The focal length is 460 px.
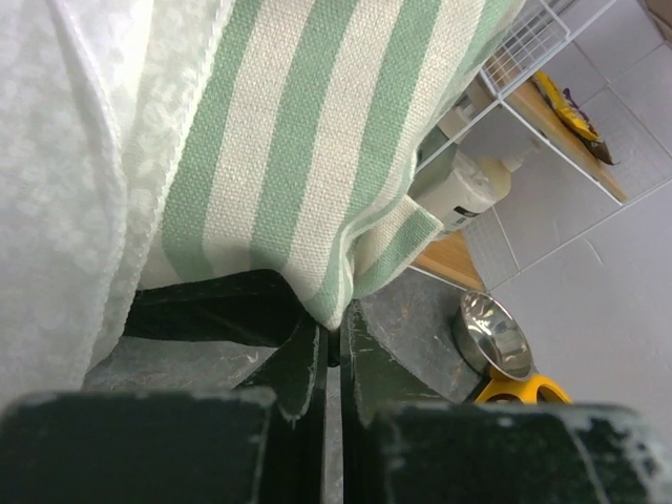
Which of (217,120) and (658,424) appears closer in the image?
(217,120)

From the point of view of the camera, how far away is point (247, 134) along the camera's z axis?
121mm

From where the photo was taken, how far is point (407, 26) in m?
0.117

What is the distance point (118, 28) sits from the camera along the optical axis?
105 mm

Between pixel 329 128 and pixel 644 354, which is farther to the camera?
pixel 644 354

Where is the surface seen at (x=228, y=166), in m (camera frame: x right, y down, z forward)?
(-0.029, -0.023, 0.122)

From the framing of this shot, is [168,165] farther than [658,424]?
No

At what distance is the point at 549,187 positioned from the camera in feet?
2.437

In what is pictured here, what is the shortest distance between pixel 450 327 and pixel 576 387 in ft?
0.961

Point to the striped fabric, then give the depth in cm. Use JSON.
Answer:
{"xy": [310, 179], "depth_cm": 12.4}

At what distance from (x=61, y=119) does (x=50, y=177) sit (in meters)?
0.014

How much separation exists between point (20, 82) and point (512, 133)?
2.333ft

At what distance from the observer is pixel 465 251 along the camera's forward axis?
0.766 metres

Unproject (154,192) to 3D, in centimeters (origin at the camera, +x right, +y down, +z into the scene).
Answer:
(-4.6, -1.5, 11.5)

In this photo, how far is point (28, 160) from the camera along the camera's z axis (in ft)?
0.346

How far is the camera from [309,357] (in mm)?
95

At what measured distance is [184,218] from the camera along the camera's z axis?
124 mm
